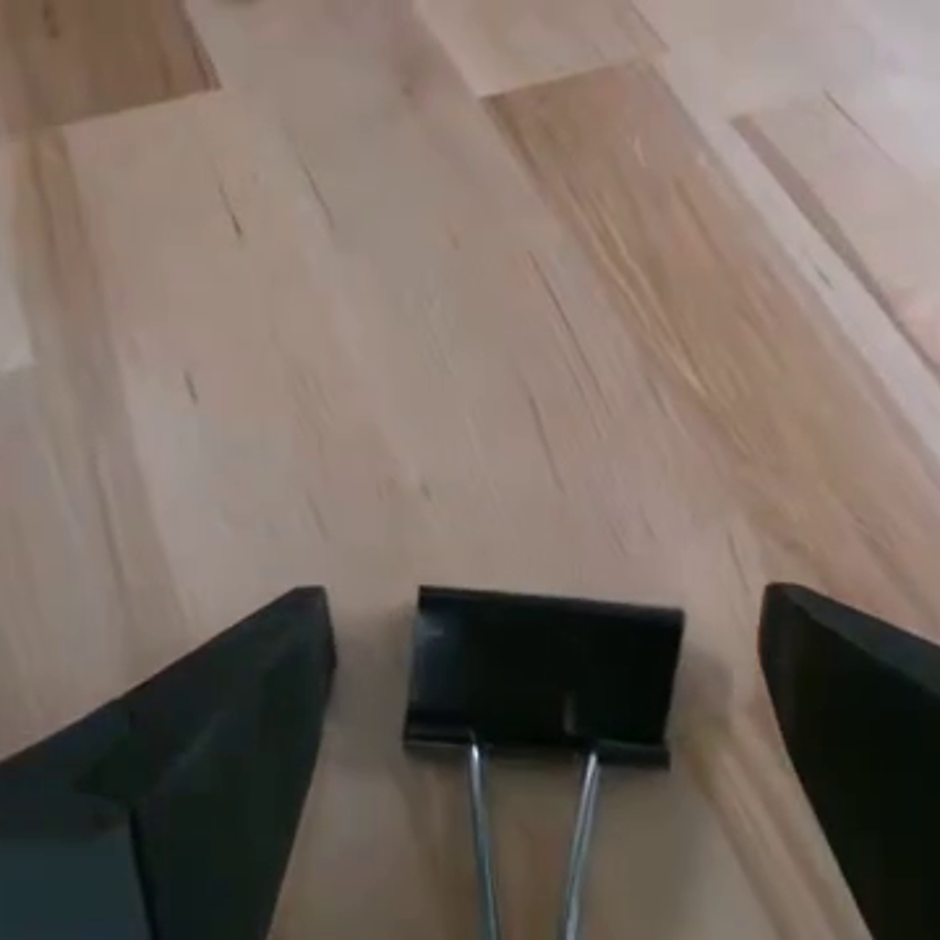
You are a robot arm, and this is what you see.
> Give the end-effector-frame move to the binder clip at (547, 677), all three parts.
0.2 cm to the left, 0.3 cm down and 1.0 cm back
